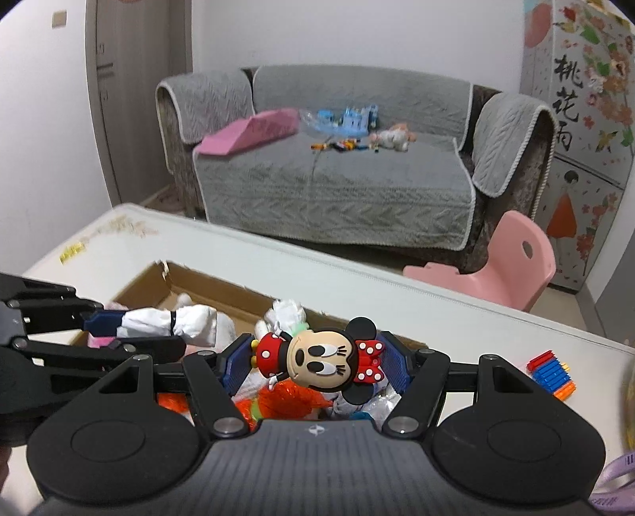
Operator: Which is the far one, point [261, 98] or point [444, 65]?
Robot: Point [261, 98] is farther.
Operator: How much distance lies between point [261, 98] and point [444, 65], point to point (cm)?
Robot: About 96.9 centimeters.
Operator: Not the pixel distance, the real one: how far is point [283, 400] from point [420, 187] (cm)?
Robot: ~83.5 centimeters
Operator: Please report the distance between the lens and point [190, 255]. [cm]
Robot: Roughly 41.3 centimeters.
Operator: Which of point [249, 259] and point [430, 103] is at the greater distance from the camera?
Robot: Point [430, 103] lies farther out.
